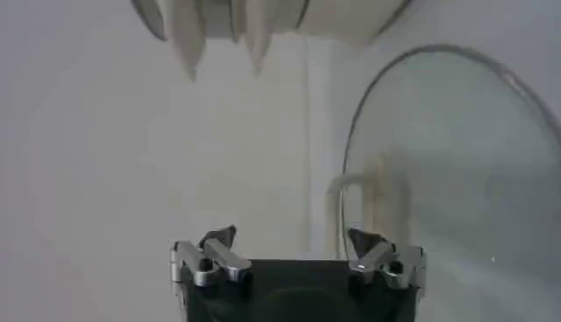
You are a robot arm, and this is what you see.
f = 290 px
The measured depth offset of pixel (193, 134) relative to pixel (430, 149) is 35 cm.
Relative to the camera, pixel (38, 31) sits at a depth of 52 cm.
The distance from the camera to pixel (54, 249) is 55 cm.
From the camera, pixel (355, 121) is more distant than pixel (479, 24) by 17 cm.
